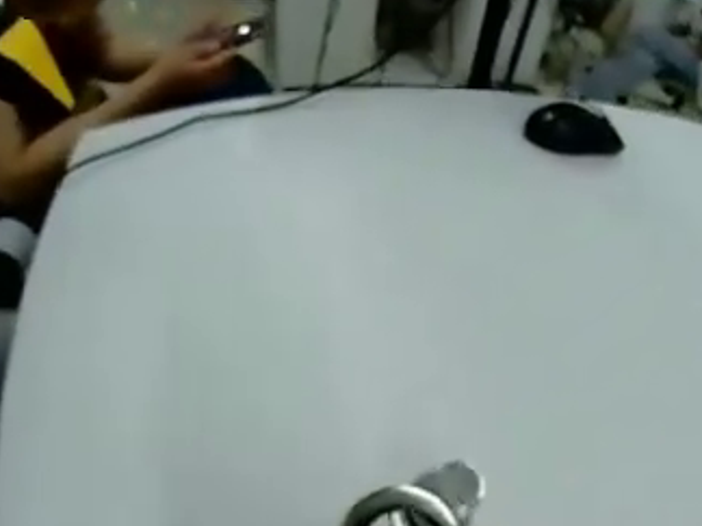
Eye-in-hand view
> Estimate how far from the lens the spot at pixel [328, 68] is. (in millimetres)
1985
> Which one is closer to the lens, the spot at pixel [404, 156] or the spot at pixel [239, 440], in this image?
spot at pixel [239, 440]
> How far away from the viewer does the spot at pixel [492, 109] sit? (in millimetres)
440
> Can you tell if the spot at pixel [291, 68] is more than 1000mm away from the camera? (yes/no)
yes
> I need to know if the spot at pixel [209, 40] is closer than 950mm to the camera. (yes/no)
yes
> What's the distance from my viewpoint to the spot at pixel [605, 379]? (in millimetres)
240
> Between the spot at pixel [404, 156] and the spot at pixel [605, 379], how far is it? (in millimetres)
230
